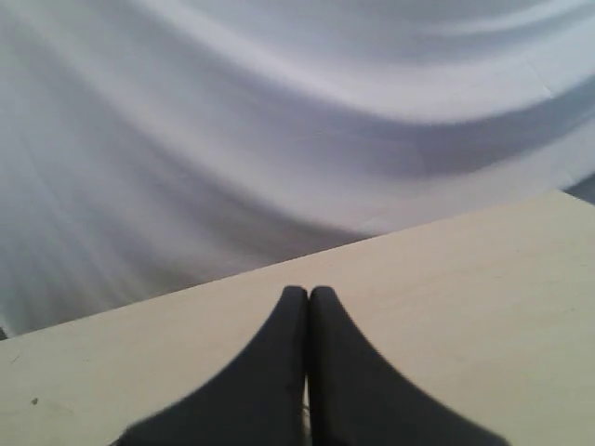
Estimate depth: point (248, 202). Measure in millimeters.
Around 1143 millimeters.

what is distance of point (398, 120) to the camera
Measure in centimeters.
109.5 centimeters, roughly.

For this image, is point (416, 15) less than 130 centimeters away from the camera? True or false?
true

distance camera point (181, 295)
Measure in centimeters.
Roughly 69.1 centimeters from the viewpoint.

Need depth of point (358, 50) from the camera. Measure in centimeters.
The camera is 104.5 centimeters from point (358, 50).

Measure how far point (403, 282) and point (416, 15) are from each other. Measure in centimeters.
Just about 70.1 centimeters.

